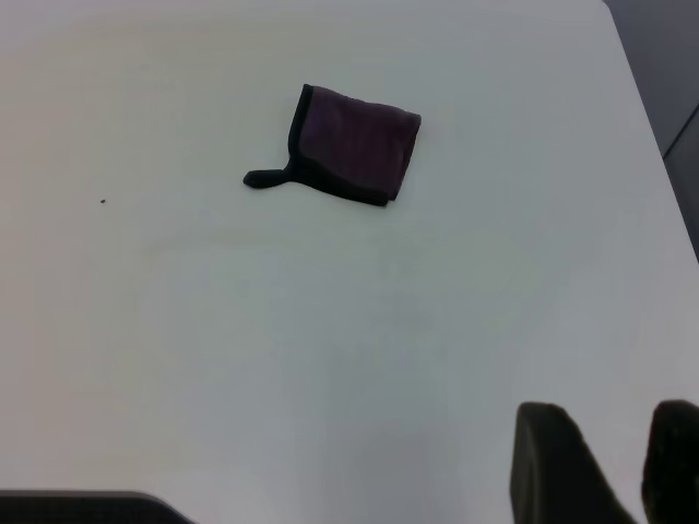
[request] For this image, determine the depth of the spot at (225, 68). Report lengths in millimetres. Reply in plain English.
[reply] The camera is separated from the spot at (225, 68) by 673 mm.
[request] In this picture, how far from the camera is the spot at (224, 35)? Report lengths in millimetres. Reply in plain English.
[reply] In camera coordinates, the spot at (224, 35) has a depth of 697 mm.
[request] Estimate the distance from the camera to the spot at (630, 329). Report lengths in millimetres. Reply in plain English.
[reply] From the viewpoint of this photo, the spot at (630, 329) is 552 mm away.
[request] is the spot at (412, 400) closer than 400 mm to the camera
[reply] no
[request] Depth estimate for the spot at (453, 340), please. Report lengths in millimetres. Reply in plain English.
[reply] The spot at (453, 340) sits 537 mm from the camera.
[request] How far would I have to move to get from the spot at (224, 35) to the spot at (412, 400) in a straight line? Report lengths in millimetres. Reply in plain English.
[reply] In the real scene, the spot at (224, 35) and the spot at (412, 400) are separated by 431 mm, point to point.
